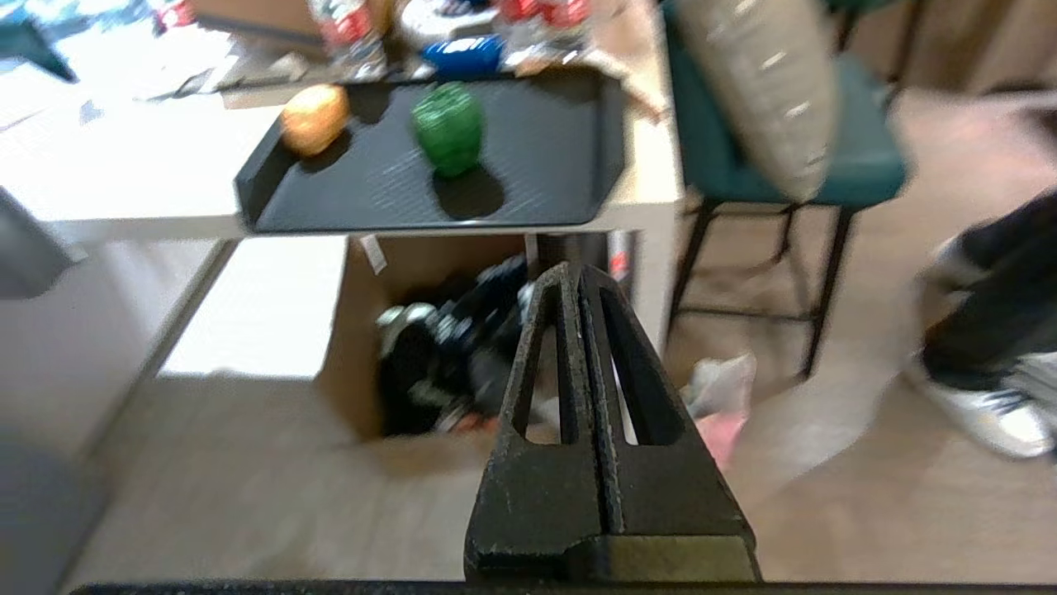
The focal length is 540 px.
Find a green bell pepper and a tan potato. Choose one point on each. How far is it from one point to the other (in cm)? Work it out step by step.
Green bell pepper: at (448, 126), depth: about 52.6 cm
Tan potato: at (314, 117), depth: about 61.7 cm
Offset in the image plane: about 17.4 cm
Depth offset = 61.7 - 52.6 = 9.1 cm
Straight-line distance = sqrt(offset in the image plane^2 + depth offset^2) = sqrt(17.4^2 + 9.1^2) = 19.6 cm
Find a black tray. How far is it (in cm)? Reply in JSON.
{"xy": [529, 183], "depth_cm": 55.5}
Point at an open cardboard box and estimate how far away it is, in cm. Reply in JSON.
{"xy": [429, 347], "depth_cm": 123.8}
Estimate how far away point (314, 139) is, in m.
0.625
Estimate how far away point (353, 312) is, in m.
1.131
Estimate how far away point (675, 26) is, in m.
0.744
